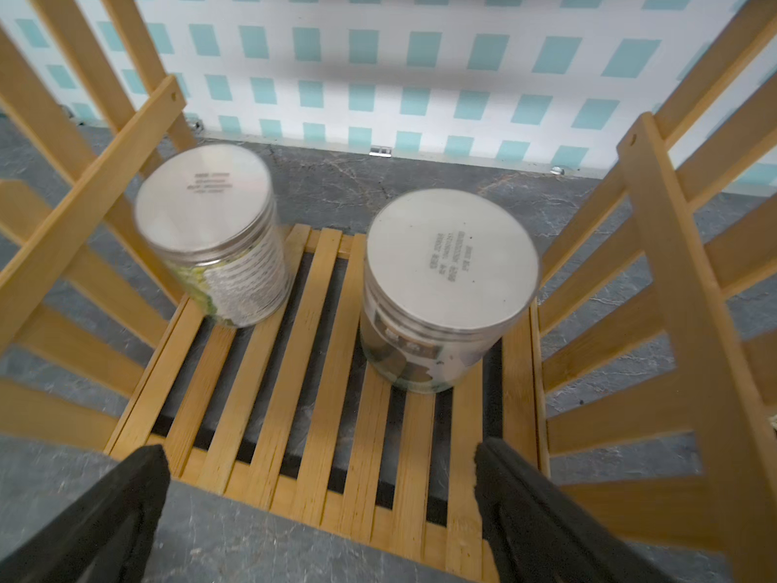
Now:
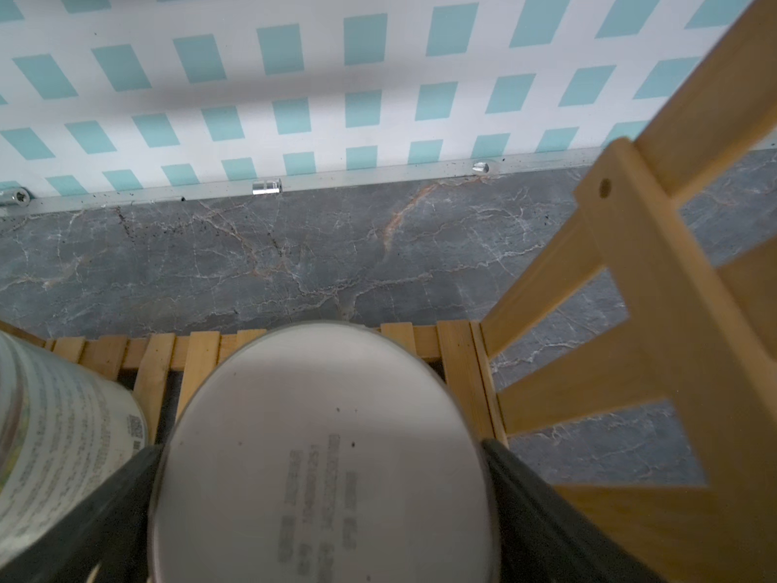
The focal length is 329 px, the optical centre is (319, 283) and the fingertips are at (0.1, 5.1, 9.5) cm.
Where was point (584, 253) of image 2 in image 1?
[615, 186]
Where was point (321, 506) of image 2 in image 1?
[452, 254]
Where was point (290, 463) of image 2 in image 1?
[437, 237]
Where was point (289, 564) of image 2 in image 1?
[435, 269]
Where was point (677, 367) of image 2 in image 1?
[647, 222]
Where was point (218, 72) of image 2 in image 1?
[372, 58]
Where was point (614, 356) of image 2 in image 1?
[621, 241]
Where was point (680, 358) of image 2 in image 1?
[649, 216]
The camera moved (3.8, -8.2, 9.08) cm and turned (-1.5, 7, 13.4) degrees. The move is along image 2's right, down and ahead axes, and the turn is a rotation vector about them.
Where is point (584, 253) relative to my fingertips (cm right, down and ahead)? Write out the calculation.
Same point in image 1: (615, 186)
Lens distortion: small
With the camera's turn undone = (615, 186) rotated by (1.5, -7, -13.4) degrees = (524, 129)
Disparity in y = 129 − 253 = -124 px
Pixels from centre = 129 − 283 = -154 px
Depth = (focal length × move down − pixels from centre × move ahead) ÷ disparity = (329 × (-8.2) − (-154) × 9.08) ÷ (-124) = (-2697.8 − (-1398.32)) ÷ (-124) = -1299.48 ÷ (-124) = 10.5 cm
Right of the camera = (x − centre x) × depth ÷ focal length = (584 − 319) × 10.5 ÷ 329 = 8.5 cm
Down from the camera = (y − centre y) × depth ÷ focal length = (253 − 283) × 10.5 ÷ 329 = -1.0 cm
From the fingertips = (right, down, depth) − fingertips = (8.5, -1.0, 10.5) − (0.1, 5.1, 9.5) = (8.4, -6.1, 1.0) cm
Between the fingers? no
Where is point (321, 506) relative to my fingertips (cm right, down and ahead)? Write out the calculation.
Same point in image 1: (452, 254)
Lens distortion: small
With the camera's turn undone = (452, 254) rotated by (1.5, -7, -13.4) degrees = (397, 222)
Disparity in y = 222 − 506 = -284 px
Pixels from centre = 222 − 283 = -61 px
Depth = (focal length × move down − pixels from centre × move ahead) ÷ disparity = (329 × (-8.2) − (-61) × 9.08) ÷ (-284) = (-2697.8 − (-553.88)) ÷ (-284) = -2143.92 ÷ (-284) = 7.5 cm
Right of the camera ≈ 0.0 cm
Down from the camera ≈ 4.8 cm
From the fingertips = (right, down, depth) − fingertips = (0.0, 4.8, 7.5) − (0.1, 5.1, 9.5) = (-0.1, -0.3, -2.0) cm
Between the fingers? maybe
